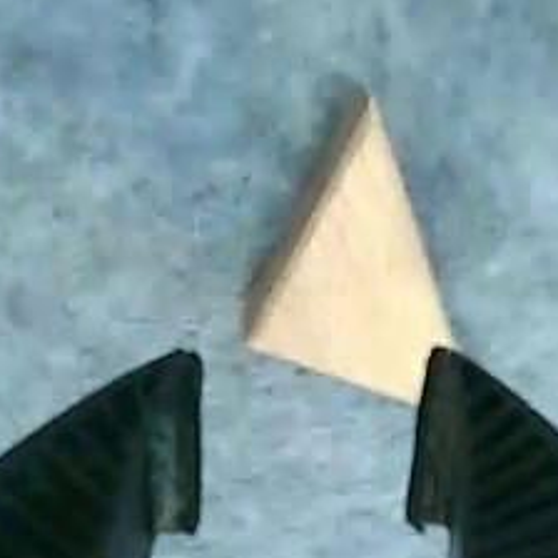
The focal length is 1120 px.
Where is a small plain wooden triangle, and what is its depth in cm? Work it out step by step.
Position in the image: (342, 302)
Endpoints: (295, 215), (438, 291)
Span in the image = √((438 - 295)² + (291 - 215)²) = 162 px
True span ≈ 2.2 cm
Distance = focal length · true span / span in the image = 1120 · 2.2 / 162 = 15.2 cm
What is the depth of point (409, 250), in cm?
14.4
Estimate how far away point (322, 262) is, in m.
0.14
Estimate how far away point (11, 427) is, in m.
0.15
